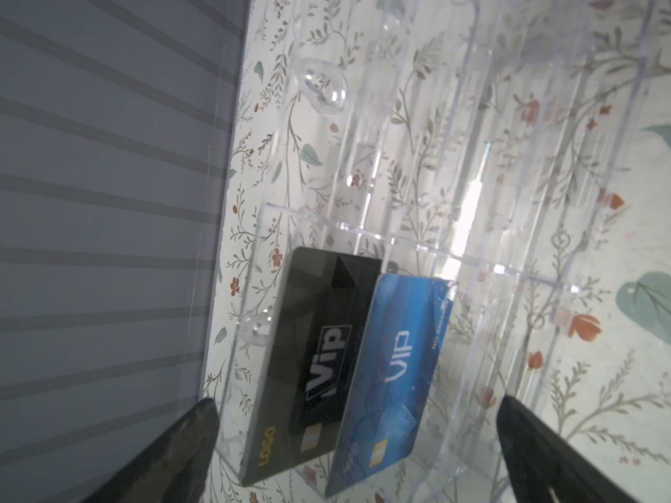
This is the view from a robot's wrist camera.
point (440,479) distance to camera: 15.3 centimeters.
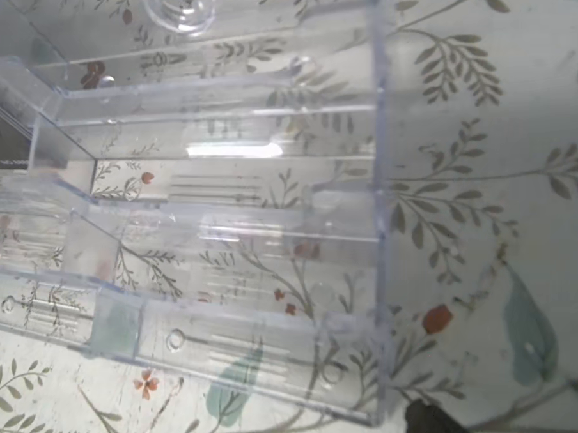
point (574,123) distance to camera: 15.4 centimeters.
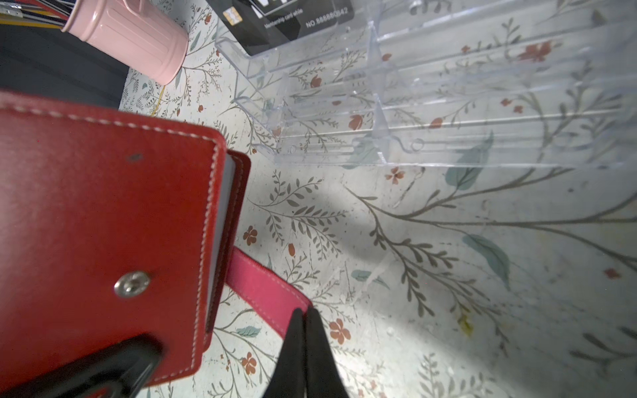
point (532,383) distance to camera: 9.8 centimeters.
